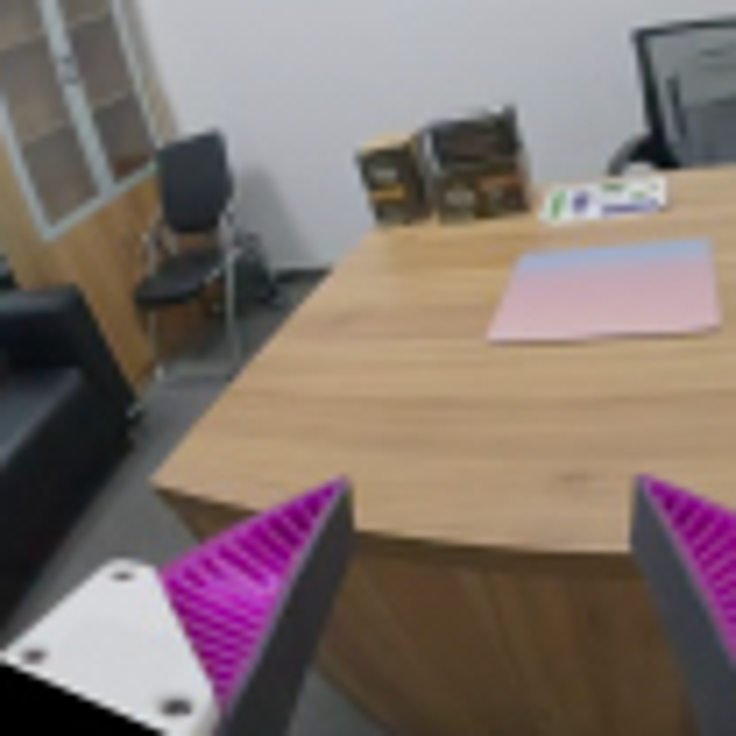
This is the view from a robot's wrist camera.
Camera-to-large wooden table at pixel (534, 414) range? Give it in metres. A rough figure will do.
Approximately 0.57 m.

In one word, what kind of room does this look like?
Office

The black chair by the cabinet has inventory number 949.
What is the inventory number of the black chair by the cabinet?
949

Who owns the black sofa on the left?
Can't tell from the photo

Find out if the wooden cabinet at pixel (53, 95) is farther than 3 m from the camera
no

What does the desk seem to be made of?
Wood or wood-look board

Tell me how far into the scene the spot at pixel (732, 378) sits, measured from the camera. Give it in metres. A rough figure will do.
Close to 0.50 m.

